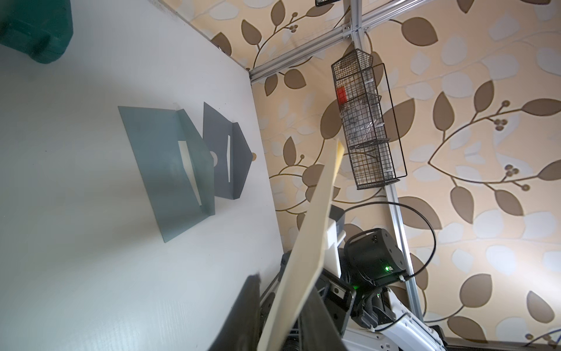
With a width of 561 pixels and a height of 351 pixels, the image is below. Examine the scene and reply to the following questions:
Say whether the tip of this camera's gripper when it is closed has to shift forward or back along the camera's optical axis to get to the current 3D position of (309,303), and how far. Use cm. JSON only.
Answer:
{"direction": "back", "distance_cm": 2.2}

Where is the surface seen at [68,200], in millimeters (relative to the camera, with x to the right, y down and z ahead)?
(-251, 28, 232)

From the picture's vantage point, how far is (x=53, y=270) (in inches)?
8.32

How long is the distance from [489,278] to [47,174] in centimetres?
97.8

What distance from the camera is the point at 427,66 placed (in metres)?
0.604

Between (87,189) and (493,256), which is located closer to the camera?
(87,189)

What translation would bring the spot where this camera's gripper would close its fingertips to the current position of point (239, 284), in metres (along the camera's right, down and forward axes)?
(-0.098, 0.199, 0.381)

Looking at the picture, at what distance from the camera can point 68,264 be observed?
22.2 cm

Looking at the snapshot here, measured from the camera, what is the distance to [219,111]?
537 mm

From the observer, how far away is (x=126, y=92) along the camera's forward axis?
32.0 cm

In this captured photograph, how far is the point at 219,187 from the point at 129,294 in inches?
9.82

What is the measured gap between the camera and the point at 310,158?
75.8cm

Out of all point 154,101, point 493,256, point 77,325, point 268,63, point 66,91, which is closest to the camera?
point 77,325

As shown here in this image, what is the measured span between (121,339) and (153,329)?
4.3 centimetres

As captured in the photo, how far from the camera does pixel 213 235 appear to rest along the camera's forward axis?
1.411 ft

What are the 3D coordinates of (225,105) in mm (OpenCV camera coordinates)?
(-158, -192, 572)

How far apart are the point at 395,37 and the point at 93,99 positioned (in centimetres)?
79.7

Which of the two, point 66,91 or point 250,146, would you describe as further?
point 250,146

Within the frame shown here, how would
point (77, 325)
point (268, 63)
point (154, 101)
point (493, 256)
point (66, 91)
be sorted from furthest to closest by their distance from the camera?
point (268, 63) > point (493, 256) > point (154, 101) > point (66, 91) > point (77, 325)

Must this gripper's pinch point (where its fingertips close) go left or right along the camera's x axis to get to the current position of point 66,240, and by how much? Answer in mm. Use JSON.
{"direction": "left", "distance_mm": 246}

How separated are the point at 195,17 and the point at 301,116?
431 mm

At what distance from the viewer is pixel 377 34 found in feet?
2.139

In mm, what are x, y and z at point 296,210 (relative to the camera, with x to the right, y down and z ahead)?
(66, 131, 788)

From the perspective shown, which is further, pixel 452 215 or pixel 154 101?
pixel 452 215

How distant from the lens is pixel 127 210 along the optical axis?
286 millimetres

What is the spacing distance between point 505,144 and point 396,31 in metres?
0.443

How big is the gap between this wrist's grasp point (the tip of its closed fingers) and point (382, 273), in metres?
0.239
